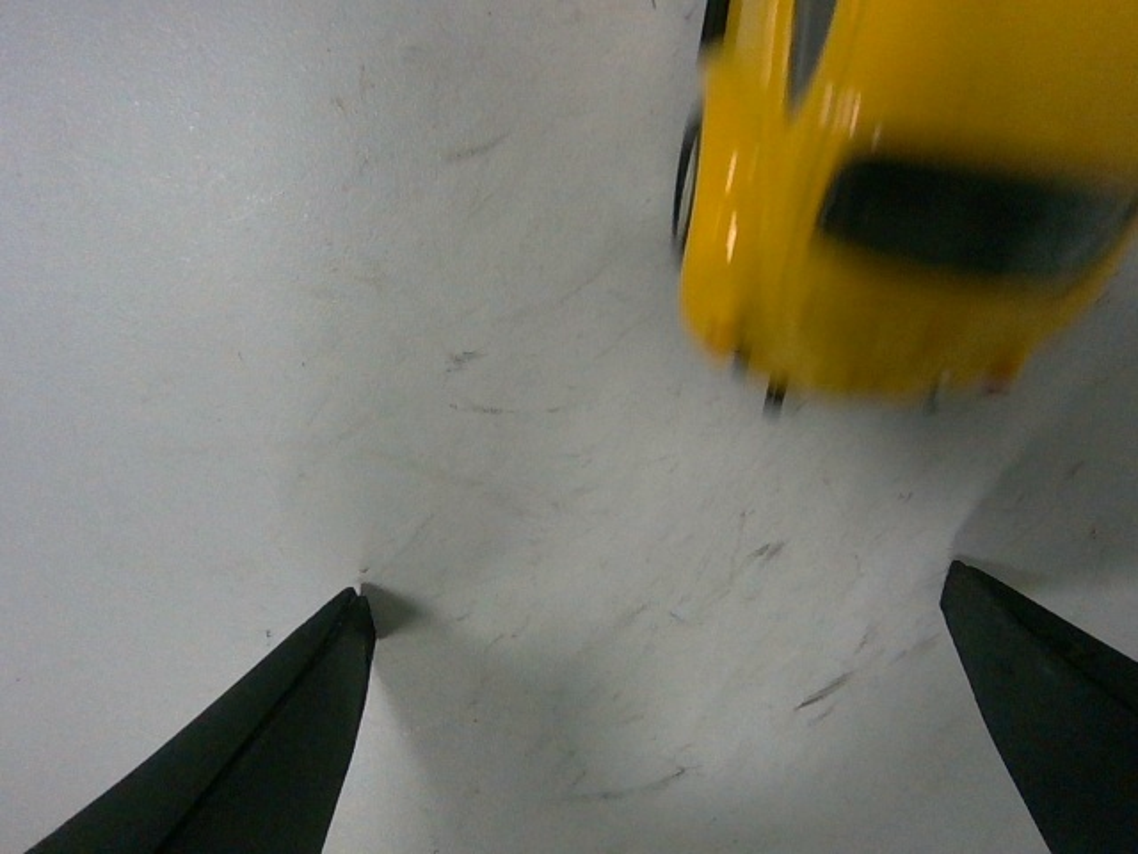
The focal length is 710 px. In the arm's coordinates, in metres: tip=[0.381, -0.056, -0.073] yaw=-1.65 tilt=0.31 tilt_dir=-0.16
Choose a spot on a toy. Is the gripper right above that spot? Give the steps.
Toy: at (889, 198)
Spot straight below the gripper: (622, 583)
Error right in the image ≈ 0.017 m
Error up in the image ≈ 0.051 m
Image right, in the arm's axes = (cos(yaw), sin(yaw)) = (cos(-1.65), sin(-1.65)) = (-0.079, -0.997)
Image up, in the arm's axes = (-sin(yaw), cos(yaw)) = (0.997, -0.079)
Move = error right · image right + error up · image up = 0.017 · (-0.079, -0.997) + 0.051 · (0.997, -0.079) = (0.050, -0.021) m
Target = tip + move = (0.381, -0.056) + (0.050, -0.021) = (0.431, -0.077) m
Distance to move = √(0.050² + (-0.021)²) = 0.054 m
Lined up (within 0.02 m)? 0.054 ≥ 0.02, so no
